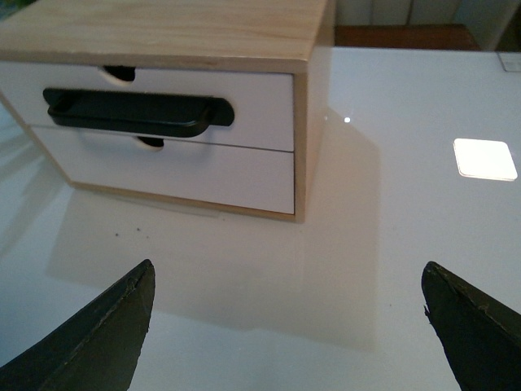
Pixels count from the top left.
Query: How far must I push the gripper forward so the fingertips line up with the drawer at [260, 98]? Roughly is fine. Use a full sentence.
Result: Projected onto the approach axis, the distance from the fingertips to the drawer at [260, 98] comes to 21 centimetres.
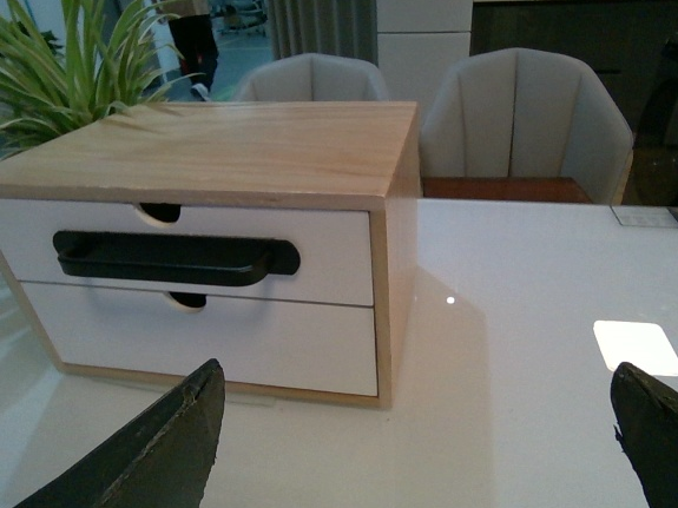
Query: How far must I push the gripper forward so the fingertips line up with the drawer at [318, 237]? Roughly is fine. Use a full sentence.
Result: Projected onto the approach axis, the distance from the fingertips to the drawer at [318, 237] comes to 23 centimetres.
